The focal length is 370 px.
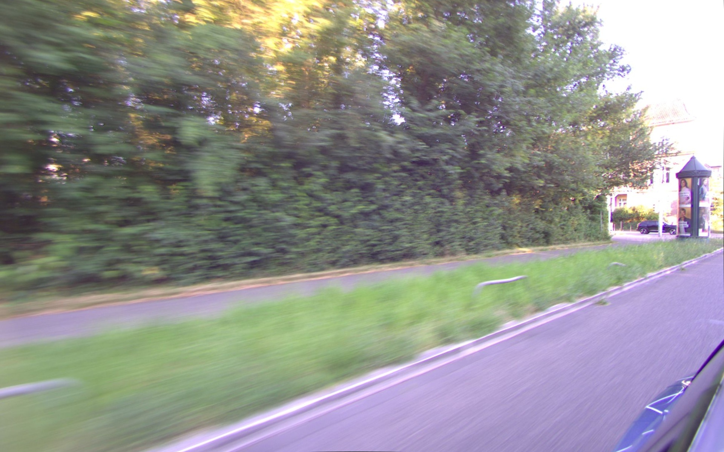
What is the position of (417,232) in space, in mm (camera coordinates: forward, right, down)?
(11367, 1839, 309)

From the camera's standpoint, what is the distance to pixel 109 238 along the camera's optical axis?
711cm

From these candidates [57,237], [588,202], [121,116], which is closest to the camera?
[57,237]

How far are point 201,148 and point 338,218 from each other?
3.91 m

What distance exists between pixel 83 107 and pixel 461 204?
35.3 ft

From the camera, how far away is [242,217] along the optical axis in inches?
314

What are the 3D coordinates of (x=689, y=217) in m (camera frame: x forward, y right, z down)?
(22.62, 20.12, -0.23)

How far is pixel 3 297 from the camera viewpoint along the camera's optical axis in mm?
6103

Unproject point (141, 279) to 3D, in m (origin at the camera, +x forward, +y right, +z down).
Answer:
(7.38, -4.26, 1.10)

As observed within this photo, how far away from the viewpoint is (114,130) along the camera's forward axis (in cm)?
680

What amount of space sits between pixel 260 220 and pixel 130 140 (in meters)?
2.94

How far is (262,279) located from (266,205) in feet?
5.19

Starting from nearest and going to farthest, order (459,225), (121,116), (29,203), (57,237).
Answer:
(57,237), (121,116), (29,203), (459,225)

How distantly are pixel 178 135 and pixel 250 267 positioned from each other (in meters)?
3.20

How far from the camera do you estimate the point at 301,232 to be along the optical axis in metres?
9.10

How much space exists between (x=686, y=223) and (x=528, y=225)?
43.0ft

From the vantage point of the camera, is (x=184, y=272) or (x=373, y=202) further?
(x=373, y=202)

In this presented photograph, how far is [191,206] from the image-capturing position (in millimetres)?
7644

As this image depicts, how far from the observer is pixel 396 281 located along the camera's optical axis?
825 centimetres

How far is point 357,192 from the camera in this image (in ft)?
32.8

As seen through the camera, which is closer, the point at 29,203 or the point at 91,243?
the point at 91,243

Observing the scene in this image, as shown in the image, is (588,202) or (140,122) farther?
(588,202)

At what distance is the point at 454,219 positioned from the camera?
1283cm
